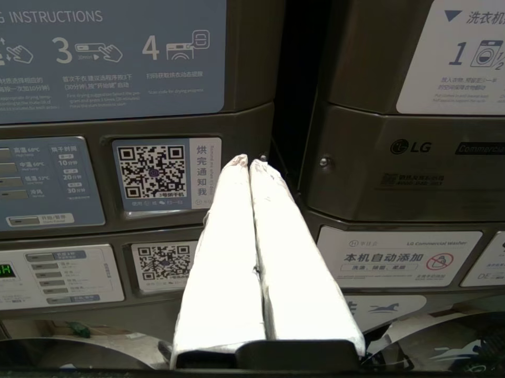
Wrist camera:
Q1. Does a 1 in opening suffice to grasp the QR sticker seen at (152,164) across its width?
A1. No

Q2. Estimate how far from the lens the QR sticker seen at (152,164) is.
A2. 328 mm

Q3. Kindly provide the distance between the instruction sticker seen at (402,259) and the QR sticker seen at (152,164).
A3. 331 mm

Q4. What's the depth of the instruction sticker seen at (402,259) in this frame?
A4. 431 mm

